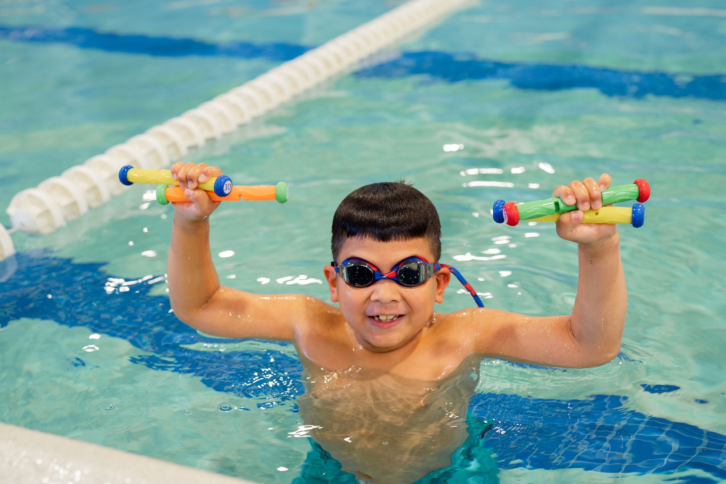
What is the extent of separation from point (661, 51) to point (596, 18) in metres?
1.77

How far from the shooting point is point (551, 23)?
28.5 feet

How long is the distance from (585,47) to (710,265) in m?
4.56

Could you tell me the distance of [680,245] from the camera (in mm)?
3684

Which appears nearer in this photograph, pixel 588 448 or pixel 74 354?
pixel 588 448

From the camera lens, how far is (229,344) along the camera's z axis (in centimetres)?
311

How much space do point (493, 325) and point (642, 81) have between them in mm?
4673

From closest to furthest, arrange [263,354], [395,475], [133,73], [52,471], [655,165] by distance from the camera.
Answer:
[52,471] < [395,475] < [263,354] < [655,165] < [133,73]

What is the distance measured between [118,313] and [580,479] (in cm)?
210

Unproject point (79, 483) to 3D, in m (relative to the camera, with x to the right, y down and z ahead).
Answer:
(-0.60, 0.51, 1.56)

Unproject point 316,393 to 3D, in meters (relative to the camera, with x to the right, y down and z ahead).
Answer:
(-0.16, 0.52, 2.53)

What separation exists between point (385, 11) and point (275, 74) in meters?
3.87

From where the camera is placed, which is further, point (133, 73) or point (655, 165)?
point (133, 73)

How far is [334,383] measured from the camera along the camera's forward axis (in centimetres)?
249

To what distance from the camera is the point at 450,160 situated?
4.85m

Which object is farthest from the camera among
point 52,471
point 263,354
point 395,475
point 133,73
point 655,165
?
point 133,73

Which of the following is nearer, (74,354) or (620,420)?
(620,420)

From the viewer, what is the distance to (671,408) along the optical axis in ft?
8.69

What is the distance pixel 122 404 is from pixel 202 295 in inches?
24.6

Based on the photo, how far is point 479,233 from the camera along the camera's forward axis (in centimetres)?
391

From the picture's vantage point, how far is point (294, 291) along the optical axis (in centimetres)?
347

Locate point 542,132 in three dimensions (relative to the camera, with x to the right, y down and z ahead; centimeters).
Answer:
(126, -77, 522)

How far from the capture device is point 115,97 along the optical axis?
265 inches
